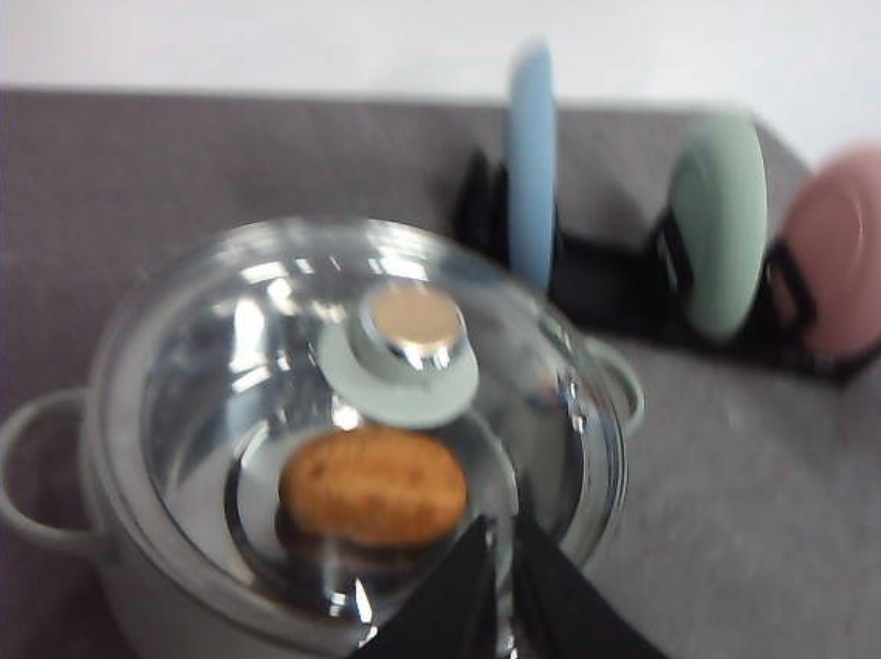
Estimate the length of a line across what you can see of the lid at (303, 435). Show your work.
True size ≈ 24.2 cm
Endpoints: (113, 509), (574, 332)
Apparent size = √((574 − 113)² + (509 − 332)²) = 494 px
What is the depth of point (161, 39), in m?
0.608
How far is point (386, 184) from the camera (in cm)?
67.0
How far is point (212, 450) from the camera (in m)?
0.384
